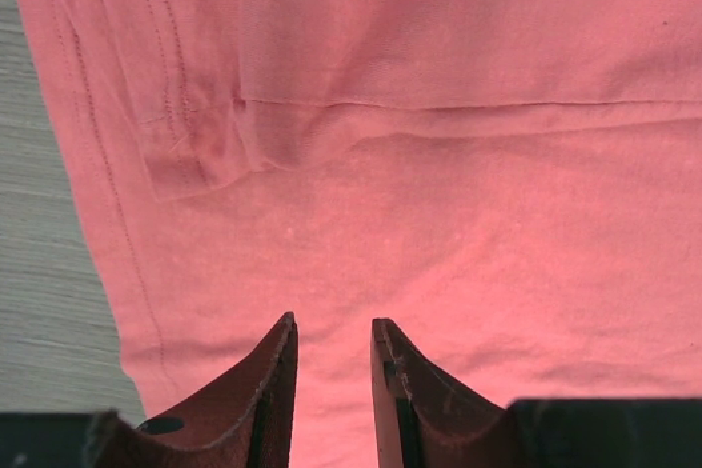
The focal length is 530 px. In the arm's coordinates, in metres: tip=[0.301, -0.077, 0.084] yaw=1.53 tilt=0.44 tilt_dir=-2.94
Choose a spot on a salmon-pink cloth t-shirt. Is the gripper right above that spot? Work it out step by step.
Salmon-pink cloth t-shirt: at (497, 146)
Going straight down, the gripper lands at: (358, 233)
Offset right in the picture ≈ 0.051 m
Offset up in the picture ≈ 0.037 m
Picture right, in the arm's axes = (cos(yaw), sin(yaw)) = (cos(1.53), sin(1.53)) = (0.041, 0.999)
Picture up, in the arm's axes = (-sin(yaw), cos(yaw)) = (-0.999, 0.041)
Move = offset right × picture right + offset up × picture up = 0.051 × (0.041, 0.999) + 0.037 × (-0.999, 0.041) = (-0.035, 0.052) m
New position = tip + move = (0.301, -0.077) + (-0.035, 0.052) = (0.266, -0.025) m
Distance to move = √((-0.035)² + 0.052²) = 0.063 m
Lined up (within 0.02 m)? 0.063 ≥ 0.02, so no
